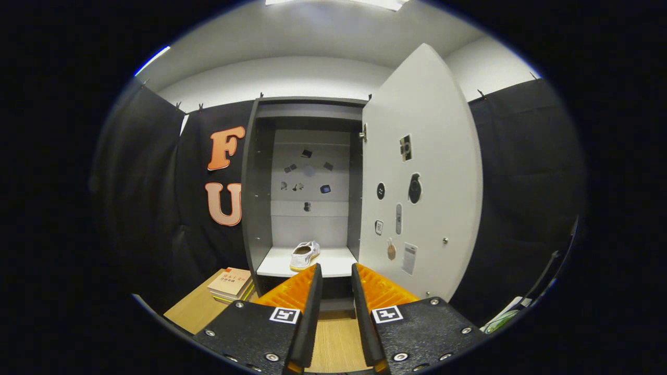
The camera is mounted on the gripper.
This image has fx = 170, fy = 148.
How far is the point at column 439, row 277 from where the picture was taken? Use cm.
15.7 cm.
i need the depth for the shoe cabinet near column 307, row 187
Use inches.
28.6 in.
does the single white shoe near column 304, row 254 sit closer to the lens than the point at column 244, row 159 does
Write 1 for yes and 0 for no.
0
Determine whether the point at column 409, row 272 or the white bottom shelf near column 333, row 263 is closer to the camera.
The point at column 409, row 272.
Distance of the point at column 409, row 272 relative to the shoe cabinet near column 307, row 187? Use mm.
586 mm.
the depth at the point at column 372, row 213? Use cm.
39.0 cm.
